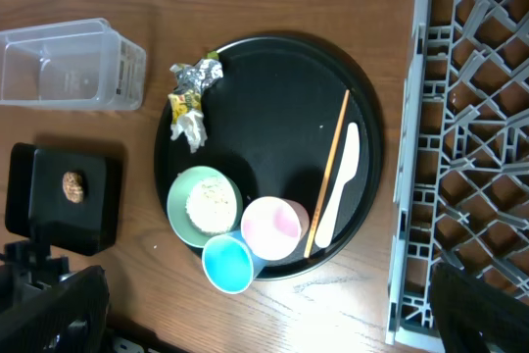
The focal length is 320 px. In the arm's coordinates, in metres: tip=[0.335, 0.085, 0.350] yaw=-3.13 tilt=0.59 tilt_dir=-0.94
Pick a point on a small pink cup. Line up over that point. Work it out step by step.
Small pink cup: at (274, 221)
Going straight down, the gripper lands at: (365, 212)
Offset right in the image ≈ -0.100 m
Offset up in the image ≈ -0.009 m
Image right, in the arm's axes = (cos(yaw), sin(yaw)) = (cos(-3.13), sin(-3.13)) = (-1.000, -0.012)
Image up, in the arm's axes = (-sin(yaw), cos(yaw)) = (0.012, -1.000)
Move = offset right · image right + offset up · image up = -0.100 · (-1.000, -0.012) + (-0.009) · (0.012, -1.000) = (0.100, 0.010) m
New position = tip + move = (0.335, 0.085) + (0.100, 0.010) = (0.435, 0.095) m
Length of the move = √(0.100² + 0.010²) = 0.100 m
Lined up already (within 0.02 m)? 0.100 ≥ 0.02, so no
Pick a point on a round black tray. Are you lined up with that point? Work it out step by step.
Round black tray: at (272, 103)
Going straight down, the gripper lands at: (365, 212)
Offset right in the image ≈ -0.133 m
Offset up in the image ≈ 0.159 m
Image right, in the arm's axes = (cos(yaw), sin(yaw)) = (cos(-3.13), sin(-3.13)) = (-1.000, -0.012)
Image up, in the arm's axes = (-sin(yaw), cos(yaw)) = (0.012, -1.000)
Move = offset right · image right + offset up · image up = -0.133 · (-1.000, -0.012) + 0.159 · (0.012, -1.000) = (0.135, -0.157) m
New position = tip + move = (0.335, 0.085) + (0.135, -0.157) = (0.470, -0.072) m
Length of the move = √(0.135² + (-0.157)²) = 0.207 m
Lined up (within 0.02 m)? 0.207 ≥ 0.02, so no
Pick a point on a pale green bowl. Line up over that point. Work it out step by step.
Pale green bowl: at (194, 238)
Going straight down, the gripper lands at: (365, 212)
Offset right in the image ≈ -0.252 m
Offset up in the image ≈ -0.046 m
Image right, in the arm's axes = (cos(yaw), sin(yaw)) = (cos(-3.13), sin(-3.13)) = (-1.000, -0.012)
Image up, in the arm's axes = (-sin(yaw), cos(yaw)) = (0.012, -1.000)
Move = offset right · image right + offset up · image up = -0.252 · (-1.000, -0.012) + (-0.046) · (0.012, -1.000) = (0.251, 0.049) m
New position = tip + move = (0.335, 0.085) + (0.251, 0.049) = (0.586, 0.134) m
Length of the move = √(0.251² + 0.049²) = 0.256 m
Lined up already (within 0.02 m)? 0.256 ≥ 0.02, so no
